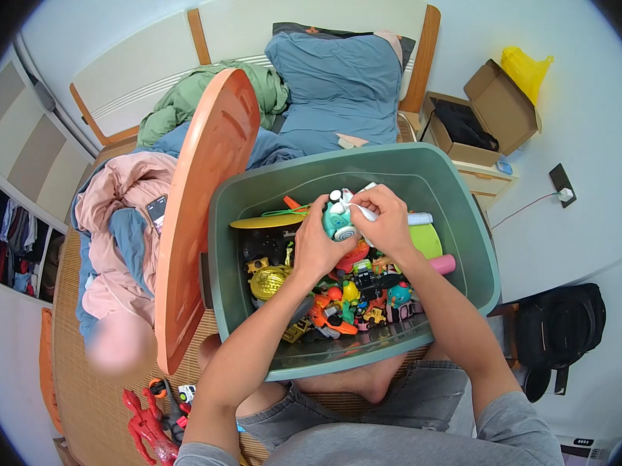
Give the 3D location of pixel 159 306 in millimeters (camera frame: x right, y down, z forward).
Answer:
(-202, 95, 259)

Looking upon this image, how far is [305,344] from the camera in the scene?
1.775 feet

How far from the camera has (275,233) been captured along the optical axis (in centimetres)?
50.0

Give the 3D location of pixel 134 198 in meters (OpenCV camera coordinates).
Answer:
(-0.501, -0.103, 0.539)

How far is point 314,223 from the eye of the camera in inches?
14.35

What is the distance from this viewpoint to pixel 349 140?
2.187 feet

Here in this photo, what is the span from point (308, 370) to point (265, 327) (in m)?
0.099

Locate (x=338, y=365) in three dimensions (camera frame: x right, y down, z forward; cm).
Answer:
(4.0, 19.9, 32.0)

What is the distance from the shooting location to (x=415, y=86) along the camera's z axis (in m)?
0.719

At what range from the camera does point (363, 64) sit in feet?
1.944

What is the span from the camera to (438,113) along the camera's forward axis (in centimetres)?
71.7

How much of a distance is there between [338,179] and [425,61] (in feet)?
2.067

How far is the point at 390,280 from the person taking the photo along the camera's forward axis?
0.470 meters

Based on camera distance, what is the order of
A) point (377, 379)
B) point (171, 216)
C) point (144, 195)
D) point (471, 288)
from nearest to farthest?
point (171, 216) < point (471, 288) < point (377, 379) < point (144, 195)

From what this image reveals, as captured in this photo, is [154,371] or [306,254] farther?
[154,371]

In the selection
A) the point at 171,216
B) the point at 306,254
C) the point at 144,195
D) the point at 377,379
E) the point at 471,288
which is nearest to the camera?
the point at 171,216

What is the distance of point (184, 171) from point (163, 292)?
0.152 meters

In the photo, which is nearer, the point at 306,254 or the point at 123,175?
the point at 306,254

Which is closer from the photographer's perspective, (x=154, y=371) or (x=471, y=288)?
(x=471, y=288)

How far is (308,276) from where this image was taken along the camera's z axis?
33.6 cm

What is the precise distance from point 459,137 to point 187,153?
0.814 m

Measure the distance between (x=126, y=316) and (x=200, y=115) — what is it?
63.4 centimetres

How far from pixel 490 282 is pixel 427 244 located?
0.186m
